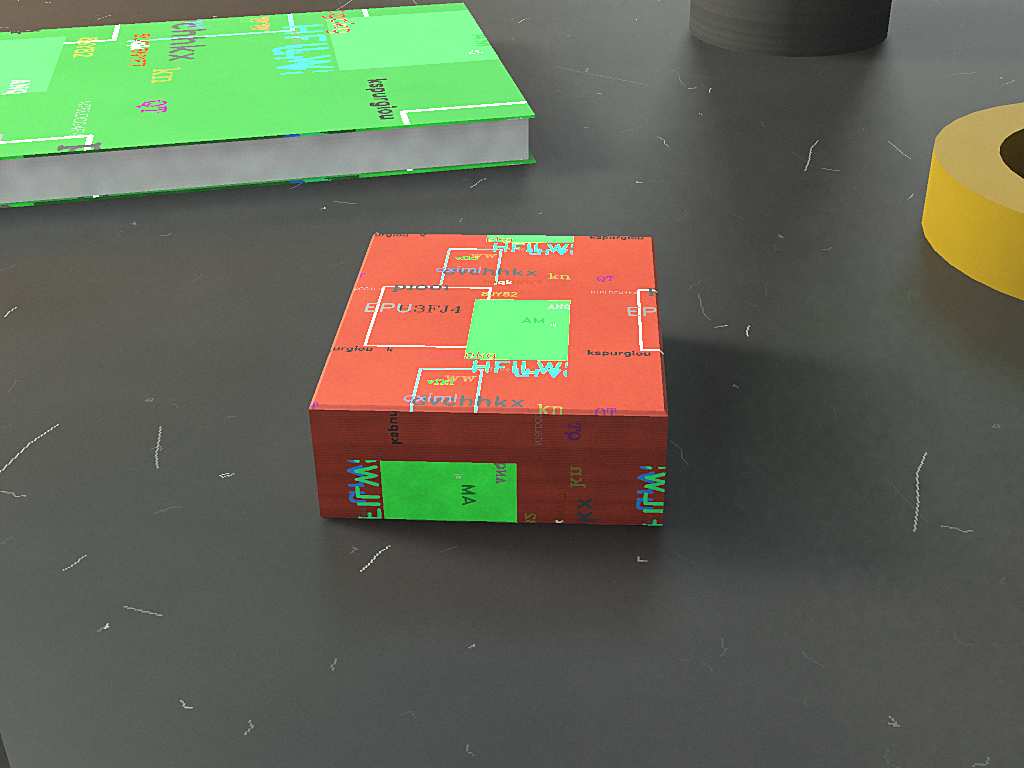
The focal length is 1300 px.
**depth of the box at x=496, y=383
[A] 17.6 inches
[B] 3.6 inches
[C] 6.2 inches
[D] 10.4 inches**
D

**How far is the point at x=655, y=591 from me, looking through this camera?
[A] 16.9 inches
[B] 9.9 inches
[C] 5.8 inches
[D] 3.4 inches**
B

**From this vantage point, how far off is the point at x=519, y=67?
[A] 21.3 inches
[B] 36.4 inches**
A

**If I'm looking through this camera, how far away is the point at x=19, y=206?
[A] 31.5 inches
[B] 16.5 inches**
B

